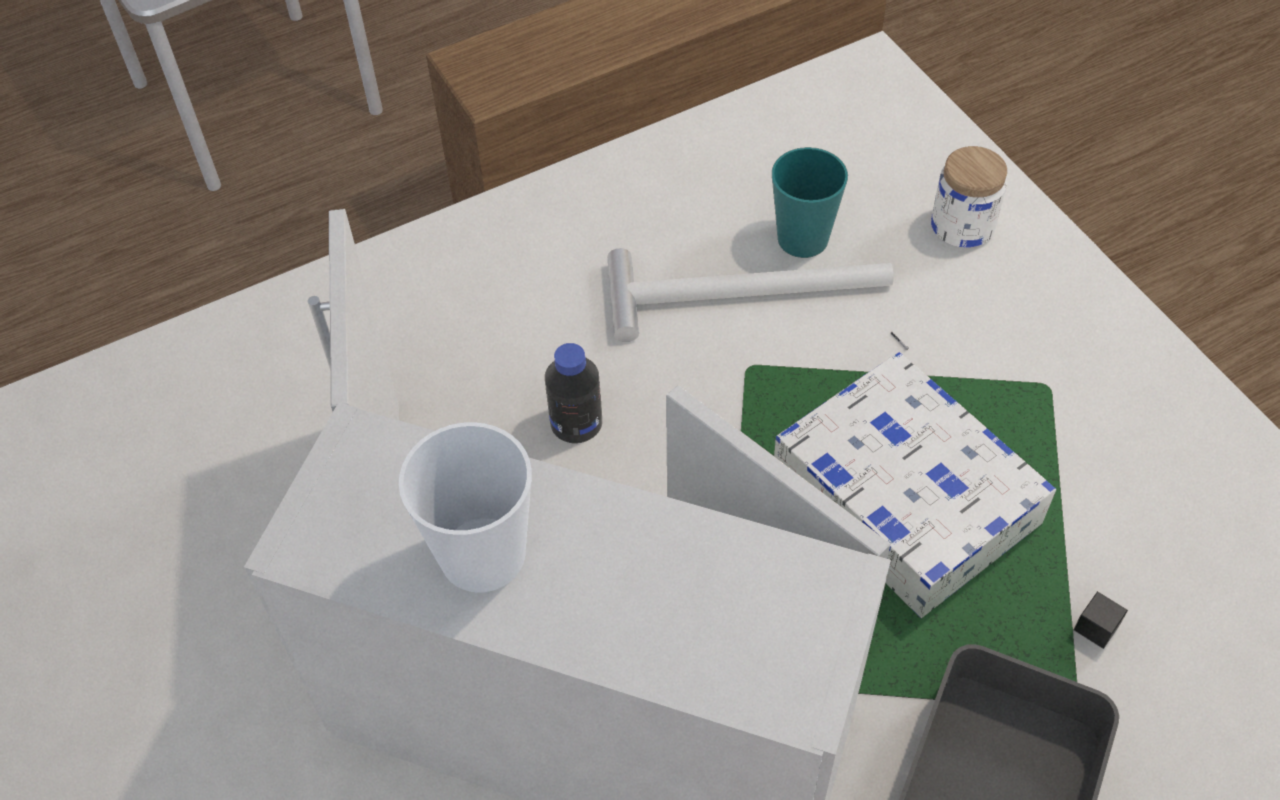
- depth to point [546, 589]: 1.03 metres
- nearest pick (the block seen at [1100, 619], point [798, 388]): the block seen at [1100, 619]
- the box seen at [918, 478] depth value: 1.35 metres
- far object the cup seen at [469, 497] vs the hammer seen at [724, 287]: the hammer
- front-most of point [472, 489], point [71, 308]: point [472, 489]
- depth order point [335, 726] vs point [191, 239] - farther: point [191, 239]
